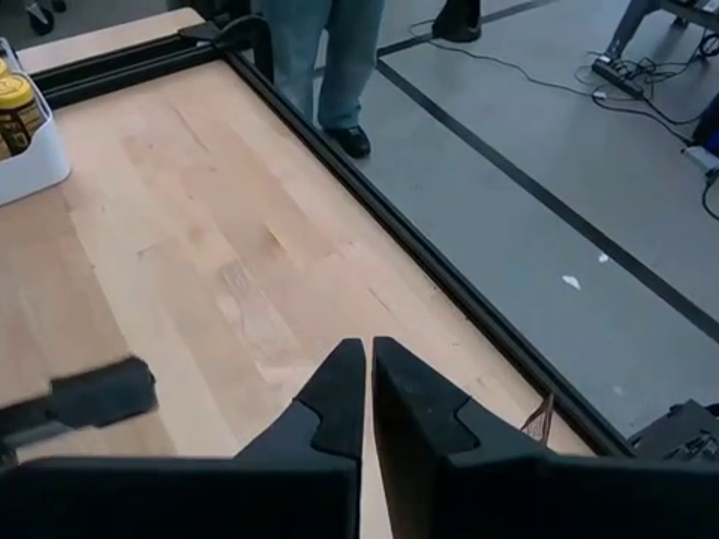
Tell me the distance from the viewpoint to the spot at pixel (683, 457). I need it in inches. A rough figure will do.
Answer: About 28 inches
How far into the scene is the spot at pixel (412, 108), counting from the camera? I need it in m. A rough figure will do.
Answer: About 2.14 metres
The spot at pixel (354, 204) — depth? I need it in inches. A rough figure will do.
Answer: About 23 inches
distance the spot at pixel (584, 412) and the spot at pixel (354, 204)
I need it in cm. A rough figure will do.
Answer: About 32 centimetres
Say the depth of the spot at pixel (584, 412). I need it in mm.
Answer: About 435 millimetres
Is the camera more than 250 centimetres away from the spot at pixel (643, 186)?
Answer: No
